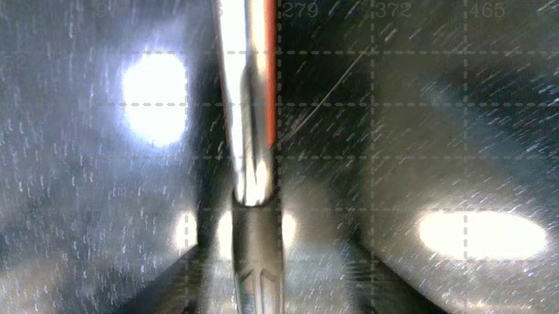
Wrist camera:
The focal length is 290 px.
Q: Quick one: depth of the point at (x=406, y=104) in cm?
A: About 7.4 cm
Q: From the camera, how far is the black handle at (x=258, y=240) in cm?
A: About 9.7 cm
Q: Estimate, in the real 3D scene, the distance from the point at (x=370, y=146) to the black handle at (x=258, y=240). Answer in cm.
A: About 4.8 cm
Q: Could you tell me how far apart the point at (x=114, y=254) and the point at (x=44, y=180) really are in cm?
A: About 3.5 cm
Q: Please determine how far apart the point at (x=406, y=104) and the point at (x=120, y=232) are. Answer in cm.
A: About 10.0 cm
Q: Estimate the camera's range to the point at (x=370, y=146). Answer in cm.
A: About 8.1 cm
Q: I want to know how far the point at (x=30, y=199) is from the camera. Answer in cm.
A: About 9.2 cm
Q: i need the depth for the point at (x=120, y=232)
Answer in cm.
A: About 9.9 cm
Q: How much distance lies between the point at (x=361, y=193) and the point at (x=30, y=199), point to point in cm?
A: About 10.7 cm
